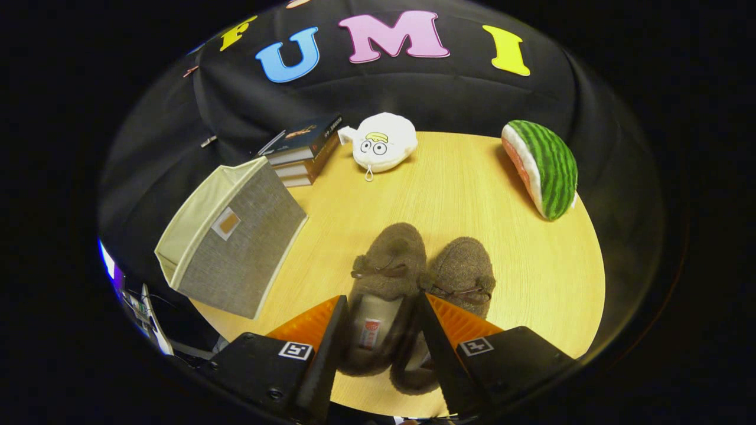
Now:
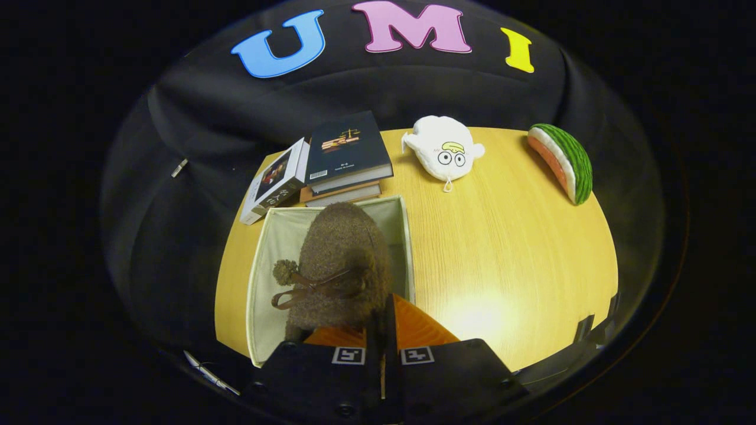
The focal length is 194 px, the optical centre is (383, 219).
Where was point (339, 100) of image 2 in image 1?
[331, 105]
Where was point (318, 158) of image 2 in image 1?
[277, 143]
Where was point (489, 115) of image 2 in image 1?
[478, 126]
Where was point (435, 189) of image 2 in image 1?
[361, 178]
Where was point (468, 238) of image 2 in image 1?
[358, 222]
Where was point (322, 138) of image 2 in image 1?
[292, 130]
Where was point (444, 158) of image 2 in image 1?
[365, 146]
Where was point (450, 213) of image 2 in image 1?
[358, 199]
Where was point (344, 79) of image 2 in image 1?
[335, 87]
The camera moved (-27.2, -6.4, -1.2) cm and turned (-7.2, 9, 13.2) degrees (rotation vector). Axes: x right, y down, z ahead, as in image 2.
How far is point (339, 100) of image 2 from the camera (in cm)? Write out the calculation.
Same point in image 1: (331, 105)
Lens distortion: too large to triangulate
Depth ≈ 52.9 cm
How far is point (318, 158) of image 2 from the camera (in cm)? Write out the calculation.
Same point in image 1: (277, 143)
Lens distortion: too large to triangulate
Depth ≈ 37.1 cm
